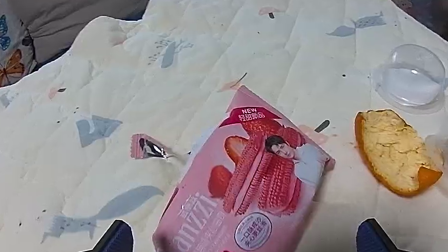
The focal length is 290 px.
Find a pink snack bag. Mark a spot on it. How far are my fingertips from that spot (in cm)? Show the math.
Where the fingertips would meet: at (241, 218), depth ≈ 13.1 cm
Pink snack bag: at (228, 233), depth ≈ 13.9 cm
Ahead = object depth - fingertip depth = 13.9 - 13.1 = 0.8 cm
Right of the fingertips ≈ -0.6 cm
Down from the fingertips ≈ 1.0 cm
Distance = √(ahead² + right² + down²) = √(0.8² + (-0.6)² + 1.0²) = 1.4 cm
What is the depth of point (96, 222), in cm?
18.0
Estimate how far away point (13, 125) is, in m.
0.266
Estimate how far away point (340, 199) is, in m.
0.171
